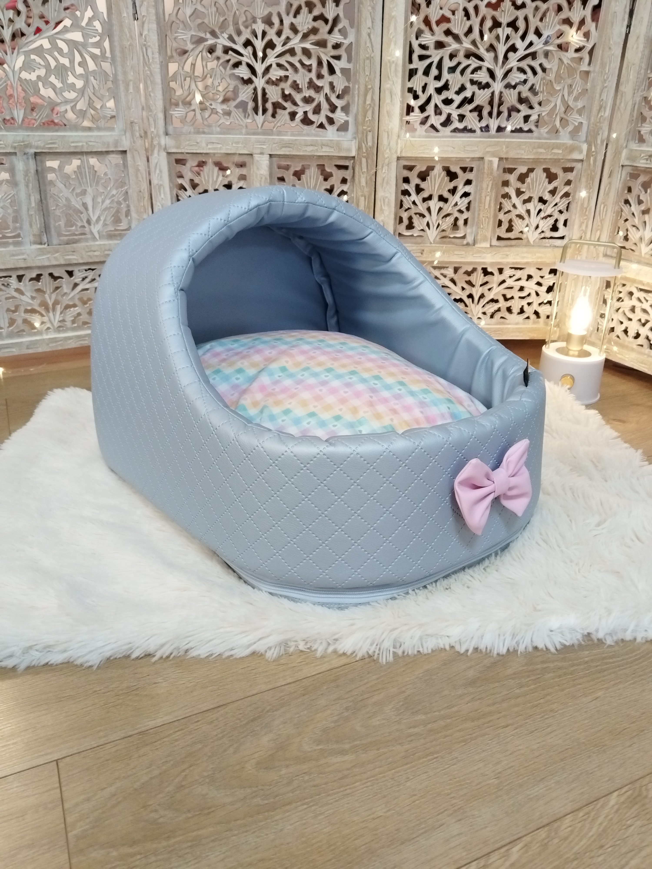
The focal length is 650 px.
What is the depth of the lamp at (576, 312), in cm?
124.6
